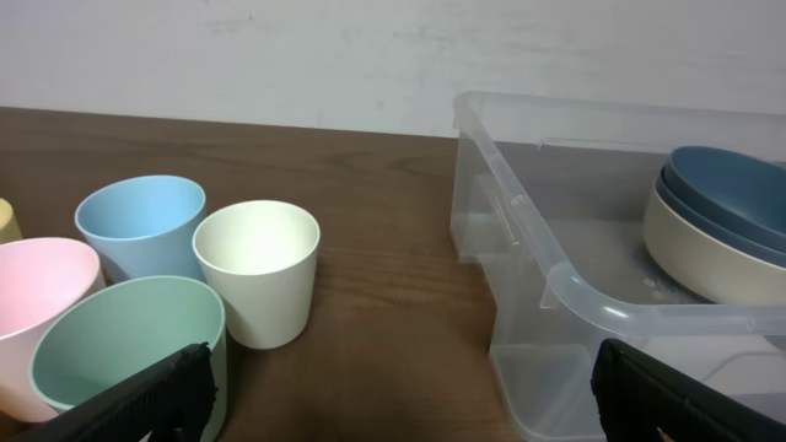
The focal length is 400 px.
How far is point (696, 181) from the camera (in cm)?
38.4
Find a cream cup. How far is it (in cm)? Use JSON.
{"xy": [256, 276], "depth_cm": 22.8}
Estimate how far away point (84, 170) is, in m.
0.451
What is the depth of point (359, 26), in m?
0.526
